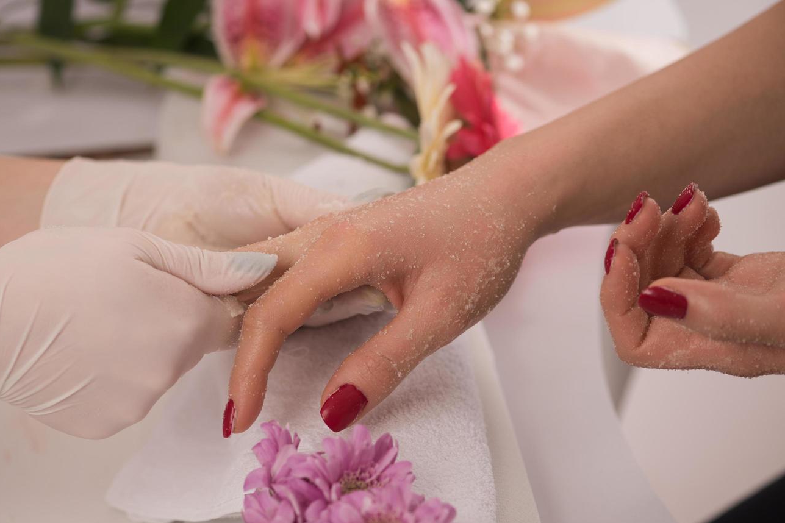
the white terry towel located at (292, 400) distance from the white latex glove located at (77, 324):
11.7 centimeters.
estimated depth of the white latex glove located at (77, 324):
43.4 centimeters.
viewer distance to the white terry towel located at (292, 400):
49.7 centimeters.
